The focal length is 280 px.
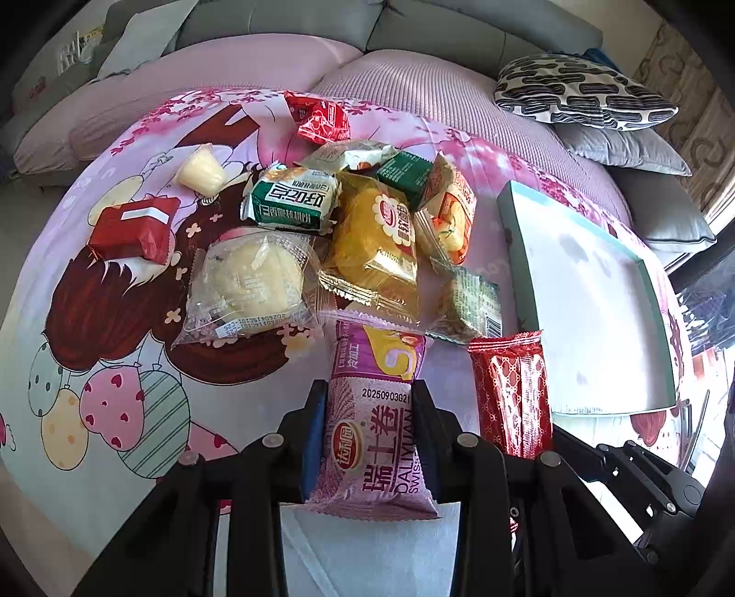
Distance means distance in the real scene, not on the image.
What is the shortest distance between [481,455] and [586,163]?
2.193 feet

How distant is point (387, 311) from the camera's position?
178 millimetres

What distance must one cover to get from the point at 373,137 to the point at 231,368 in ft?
0.928

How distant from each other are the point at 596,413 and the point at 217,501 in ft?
0.962

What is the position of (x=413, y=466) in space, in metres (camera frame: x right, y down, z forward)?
(0.018, 0.059, 0.099)

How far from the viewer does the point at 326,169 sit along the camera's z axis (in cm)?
21.1

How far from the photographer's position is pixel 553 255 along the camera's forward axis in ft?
0.829

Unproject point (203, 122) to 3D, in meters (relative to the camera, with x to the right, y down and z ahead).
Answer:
(-0.196, -0.234, 0.237)

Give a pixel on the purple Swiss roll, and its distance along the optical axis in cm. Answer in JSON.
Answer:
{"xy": [375, 427], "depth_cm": 10.2}

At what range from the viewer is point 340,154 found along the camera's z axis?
0.690 ft

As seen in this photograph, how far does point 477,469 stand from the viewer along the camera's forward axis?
66 millimetres

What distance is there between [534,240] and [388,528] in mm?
292

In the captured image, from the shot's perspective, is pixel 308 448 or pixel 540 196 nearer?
pixel 308 448

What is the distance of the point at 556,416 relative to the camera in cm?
18.1

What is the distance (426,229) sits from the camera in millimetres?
181

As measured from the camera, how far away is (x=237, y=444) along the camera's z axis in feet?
0.458

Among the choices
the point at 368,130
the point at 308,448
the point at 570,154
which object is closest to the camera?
the point at 308,448

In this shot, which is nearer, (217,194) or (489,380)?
(489,380)
